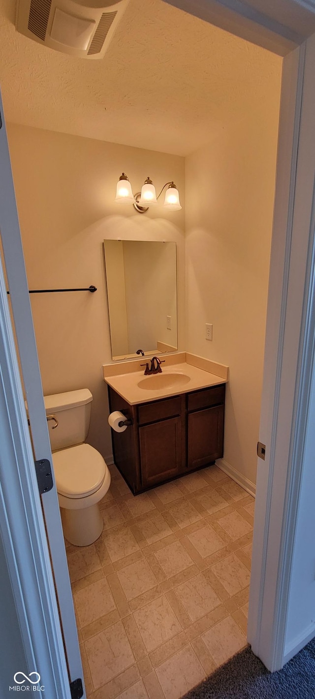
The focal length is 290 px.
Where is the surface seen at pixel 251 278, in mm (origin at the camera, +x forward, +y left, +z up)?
(1822, -599, 454)

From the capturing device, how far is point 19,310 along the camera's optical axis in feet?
2.01

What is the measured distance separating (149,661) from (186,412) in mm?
1235

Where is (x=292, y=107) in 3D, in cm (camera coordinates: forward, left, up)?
(76, -36, 64)

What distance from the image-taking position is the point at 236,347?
6.62 feet

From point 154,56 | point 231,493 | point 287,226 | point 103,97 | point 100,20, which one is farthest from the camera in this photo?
point 231,493

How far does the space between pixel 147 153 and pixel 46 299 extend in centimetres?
130

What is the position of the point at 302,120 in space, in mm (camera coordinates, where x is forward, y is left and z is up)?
(743, -379, 597)

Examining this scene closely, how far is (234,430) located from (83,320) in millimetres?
1403

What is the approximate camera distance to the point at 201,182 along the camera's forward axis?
211 cm

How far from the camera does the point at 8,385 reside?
0.50 meters

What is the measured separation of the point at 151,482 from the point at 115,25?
235cm

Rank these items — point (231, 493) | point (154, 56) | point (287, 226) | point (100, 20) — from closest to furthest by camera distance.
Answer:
point (287, 226) → point (100, 20) → point (154, 56) → point (231, 493)

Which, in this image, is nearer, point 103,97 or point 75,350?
point 103,97

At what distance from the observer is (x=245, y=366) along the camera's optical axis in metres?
1.96

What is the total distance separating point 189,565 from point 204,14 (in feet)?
7.07

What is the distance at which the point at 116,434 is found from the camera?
224 centimetres

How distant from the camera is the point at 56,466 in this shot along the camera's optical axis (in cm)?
171

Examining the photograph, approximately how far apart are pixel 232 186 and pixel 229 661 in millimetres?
2439

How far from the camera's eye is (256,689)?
1070 mm

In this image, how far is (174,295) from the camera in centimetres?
242

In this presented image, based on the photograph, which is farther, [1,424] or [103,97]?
[103,97]

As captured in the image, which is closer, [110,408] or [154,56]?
[154,56]
